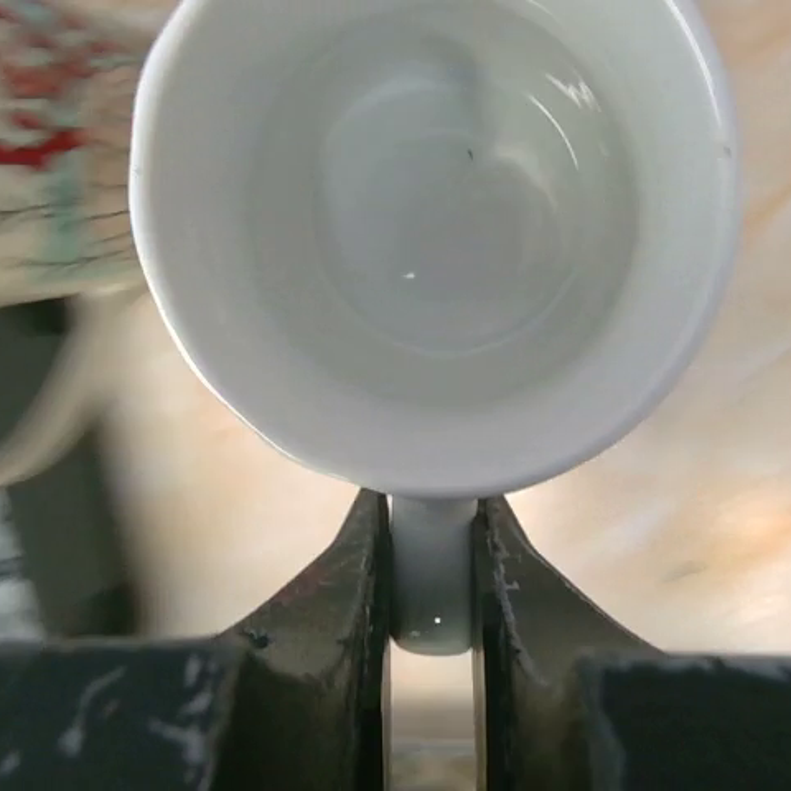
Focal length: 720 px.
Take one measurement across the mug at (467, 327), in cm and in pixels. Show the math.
True size ~ 7.9 cm
Endpoints: (168, 327), (706, 327)
Apparent size = 706 - 168 = 538 px
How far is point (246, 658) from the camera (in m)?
0.033
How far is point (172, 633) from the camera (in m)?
0.332
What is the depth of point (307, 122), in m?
0.130
